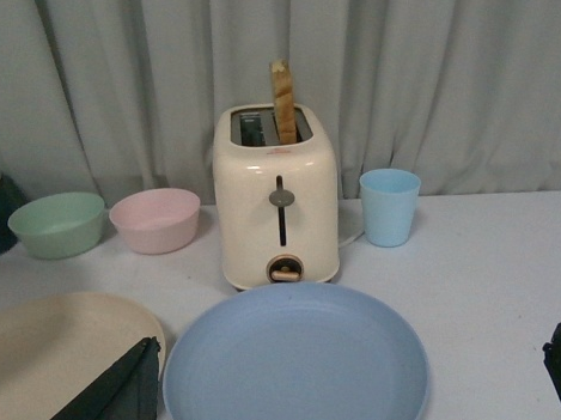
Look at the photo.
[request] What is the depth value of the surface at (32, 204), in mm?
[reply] 682
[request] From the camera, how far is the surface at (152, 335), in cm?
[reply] 45.9
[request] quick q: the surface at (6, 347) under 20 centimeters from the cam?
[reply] No.
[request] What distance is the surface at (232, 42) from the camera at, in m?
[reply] 0.611
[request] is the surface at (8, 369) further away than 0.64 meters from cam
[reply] No.
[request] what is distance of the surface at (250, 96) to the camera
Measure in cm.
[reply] 64.4
